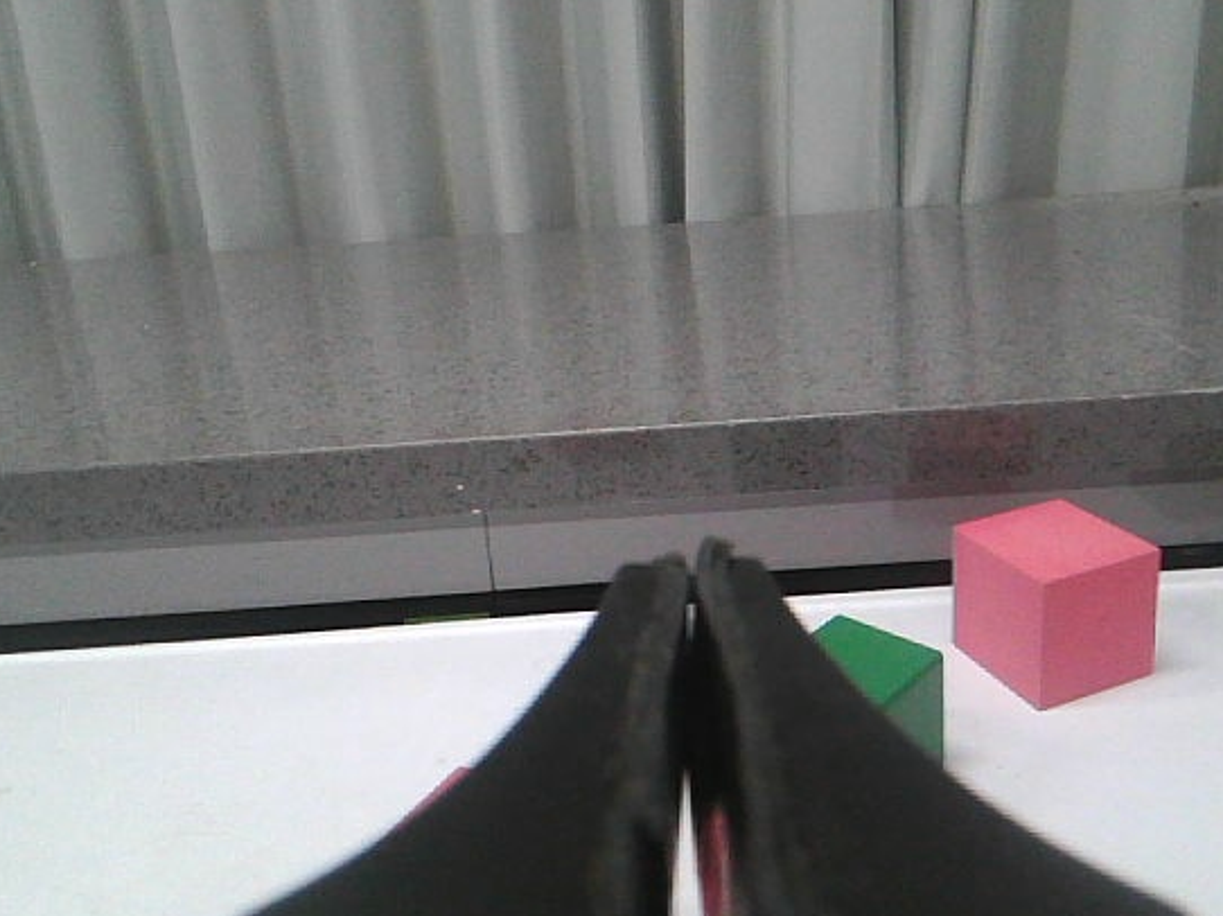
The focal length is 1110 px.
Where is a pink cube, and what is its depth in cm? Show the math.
Pixel: (1054, 583)
Edges: (1057, 501), (1057, 705)
Span in the image = 705 - 501 = 204 px
True span ~ 8.7 cm
Distance = focal length * true span / span in the image = 1110 * 8.7 / 204 = 47.3 cm
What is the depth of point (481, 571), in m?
0.560
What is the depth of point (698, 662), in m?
0.107
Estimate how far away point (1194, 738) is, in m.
0.433
